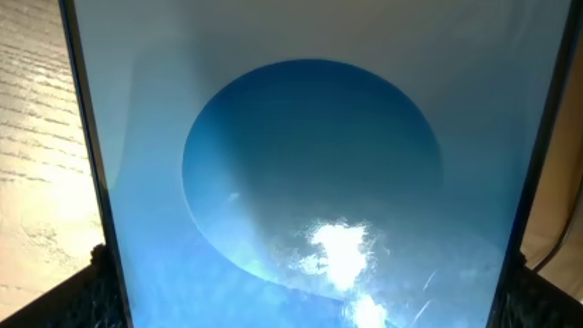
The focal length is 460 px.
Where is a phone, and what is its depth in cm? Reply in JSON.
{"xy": [323, 20], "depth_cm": 7.1}
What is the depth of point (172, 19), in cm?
7.1
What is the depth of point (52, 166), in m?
0.229
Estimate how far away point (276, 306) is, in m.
0.090
